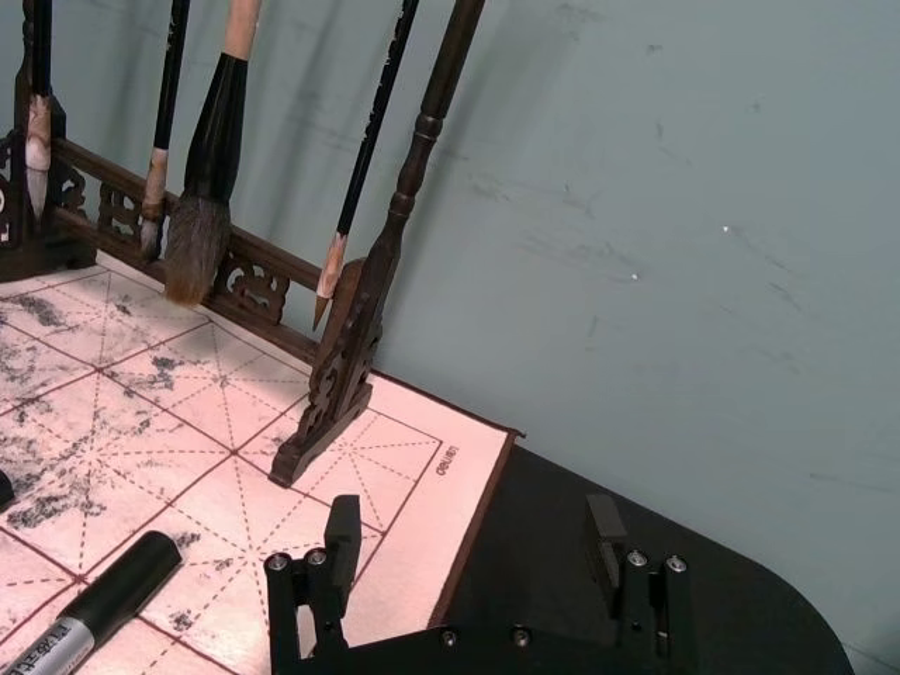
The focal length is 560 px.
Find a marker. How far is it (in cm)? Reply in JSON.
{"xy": [132, 580], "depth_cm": 22.2}
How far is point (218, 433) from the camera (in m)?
0.326
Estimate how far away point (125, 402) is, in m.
0.320
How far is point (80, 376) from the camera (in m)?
0.326
